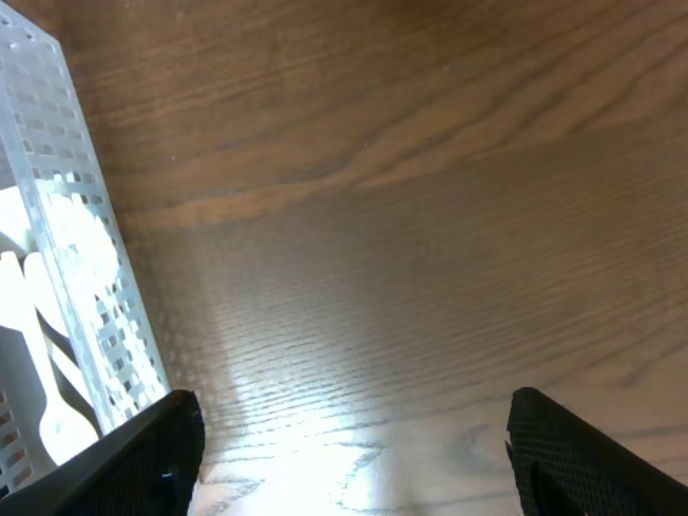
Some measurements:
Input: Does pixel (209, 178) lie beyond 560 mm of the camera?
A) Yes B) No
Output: B
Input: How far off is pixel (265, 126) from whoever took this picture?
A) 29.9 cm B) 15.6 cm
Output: A
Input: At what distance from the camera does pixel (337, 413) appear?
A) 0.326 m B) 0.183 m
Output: A
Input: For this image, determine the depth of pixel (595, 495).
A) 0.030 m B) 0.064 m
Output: B
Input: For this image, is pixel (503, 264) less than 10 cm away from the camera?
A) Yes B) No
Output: B
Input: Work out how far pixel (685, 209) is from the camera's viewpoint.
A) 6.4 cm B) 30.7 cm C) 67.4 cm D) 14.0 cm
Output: B
